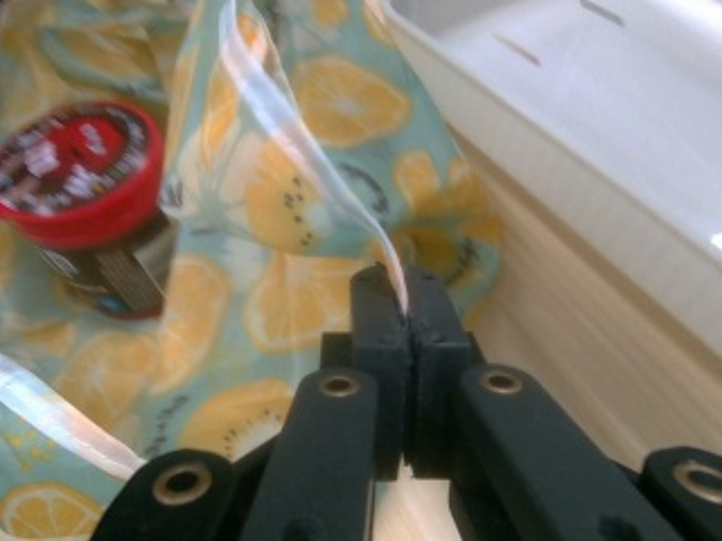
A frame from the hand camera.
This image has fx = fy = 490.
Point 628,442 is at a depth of 186 mm.
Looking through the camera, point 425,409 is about 80 mm away.
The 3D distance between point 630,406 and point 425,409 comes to 151 mm.
